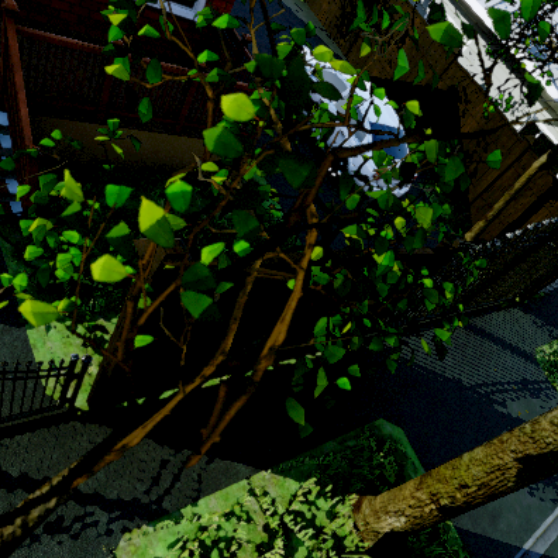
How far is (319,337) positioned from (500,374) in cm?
950

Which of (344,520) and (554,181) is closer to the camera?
(344,520)

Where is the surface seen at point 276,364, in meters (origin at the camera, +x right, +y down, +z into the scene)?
(0.00, 0.19, 0.95)

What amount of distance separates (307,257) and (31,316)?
441mm

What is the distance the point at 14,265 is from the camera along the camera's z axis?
17.9 ft

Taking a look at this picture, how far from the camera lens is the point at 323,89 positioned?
1.01 metres

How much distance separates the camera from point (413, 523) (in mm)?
4701

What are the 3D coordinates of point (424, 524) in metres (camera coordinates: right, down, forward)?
(1.64, 2.77, 4.65)

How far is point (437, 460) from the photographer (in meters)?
6.73

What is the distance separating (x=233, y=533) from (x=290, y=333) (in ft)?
7.71

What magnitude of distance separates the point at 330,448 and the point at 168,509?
2327 mm

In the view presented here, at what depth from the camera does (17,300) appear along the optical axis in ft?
17.1

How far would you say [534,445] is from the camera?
144 inches

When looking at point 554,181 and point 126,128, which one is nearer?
point 126,128

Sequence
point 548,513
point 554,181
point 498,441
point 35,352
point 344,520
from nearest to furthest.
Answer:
point 498,441 → point 35,352 → point 344,520 → point 548,513 → point 554,181

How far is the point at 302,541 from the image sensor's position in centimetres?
496

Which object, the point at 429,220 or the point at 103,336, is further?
the point at 103,336

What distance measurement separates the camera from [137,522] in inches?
171

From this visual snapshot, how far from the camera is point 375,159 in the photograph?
3.05 ft

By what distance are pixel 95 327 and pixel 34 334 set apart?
3.94 metres

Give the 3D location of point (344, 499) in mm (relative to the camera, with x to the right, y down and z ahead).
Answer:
(866, 2905, 5550)

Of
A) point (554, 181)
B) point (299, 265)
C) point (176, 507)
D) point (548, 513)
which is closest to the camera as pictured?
point (299, 265)

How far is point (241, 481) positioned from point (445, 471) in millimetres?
2323
